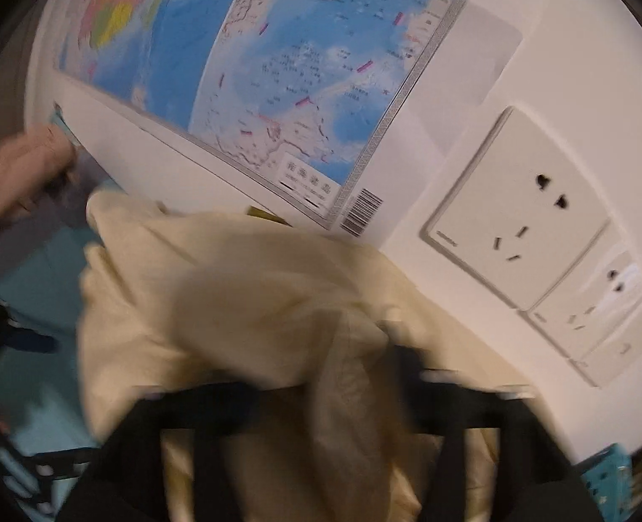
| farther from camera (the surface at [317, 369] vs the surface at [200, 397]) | the surface at [317, 369] |
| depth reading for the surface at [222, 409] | 67 mm |
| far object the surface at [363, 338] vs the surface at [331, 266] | the surface at [331, 266] |
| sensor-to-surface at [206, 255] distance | 137 mm |
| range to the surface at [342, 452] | 86 mm |
